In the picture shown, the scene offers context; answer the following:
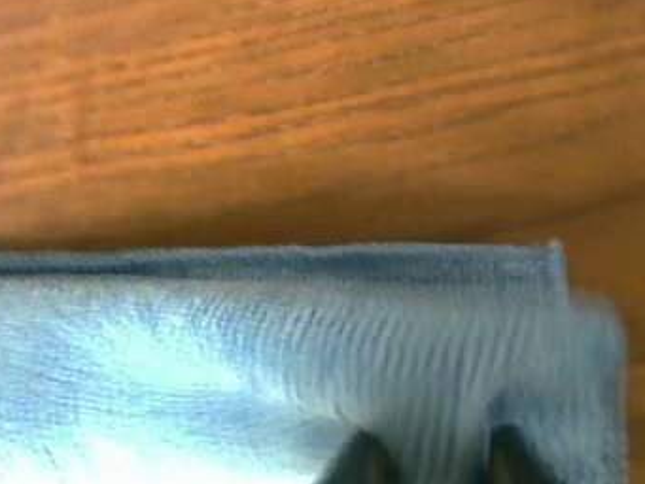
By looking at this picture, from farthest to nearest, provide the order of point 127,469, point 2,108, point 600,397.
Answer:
point 2,108
point 127,469
point 600,397

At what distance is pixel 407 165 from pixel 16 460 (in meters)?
0.108

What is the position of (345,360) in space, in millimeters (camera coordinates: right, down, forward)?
(5, 23, 119)

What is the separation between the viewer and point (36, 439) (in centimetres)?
14.4

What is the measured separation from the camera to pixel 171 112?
0.551ft

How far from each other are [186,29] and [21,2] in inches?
2.12

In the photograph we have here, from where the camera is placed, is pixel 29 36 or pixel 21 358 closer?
pixel 21 358

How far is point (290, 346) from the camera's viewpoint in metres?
0.124

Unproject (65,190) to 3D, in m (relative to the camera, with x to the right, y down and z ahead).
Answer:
(-0.066, -0.013, 0.173)

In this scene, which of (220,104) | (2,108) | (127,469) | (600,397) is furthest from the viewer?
(2,108)

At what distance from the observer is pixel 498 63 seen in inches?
5.59

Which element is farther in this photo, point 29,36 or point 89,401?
point 29,36

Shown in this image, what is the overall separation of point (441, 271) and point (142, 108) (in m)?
0.092

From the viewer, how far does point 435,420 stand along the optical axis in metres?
0.112

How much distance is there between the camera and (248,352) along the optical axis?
0.128 metres

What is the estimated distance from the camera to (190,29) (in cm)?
17.1

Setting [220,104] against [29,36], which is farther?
[29,36]

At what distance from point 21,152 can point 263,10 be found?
0.076 meters

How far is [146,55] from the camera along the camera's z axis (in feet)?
0.571

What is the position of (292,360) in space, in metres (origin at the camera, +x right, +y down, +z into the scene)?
(-0.005, 0.023, 0.124)

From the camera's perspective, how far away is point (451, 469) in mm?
110

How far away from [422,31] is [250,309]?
0.259ft

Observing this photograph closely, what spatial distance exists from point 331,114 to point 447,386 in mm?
74
